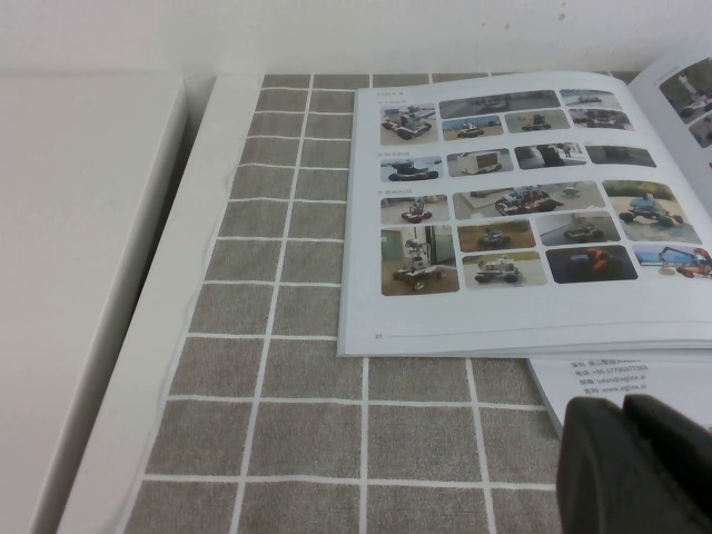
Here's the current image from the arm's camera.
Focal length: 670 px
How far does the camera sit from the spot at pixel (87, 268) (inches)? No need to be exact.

16 in

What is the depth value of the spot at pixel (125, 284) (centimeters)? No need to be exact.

40 cm

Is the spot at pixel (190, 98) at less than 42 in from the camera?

Yes

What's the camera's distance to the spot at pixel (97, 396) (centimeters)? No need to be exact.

34 cm

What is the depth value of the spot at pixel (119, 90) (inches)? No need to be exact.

23 in

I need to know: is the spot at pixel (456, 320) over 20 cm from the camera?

Yes

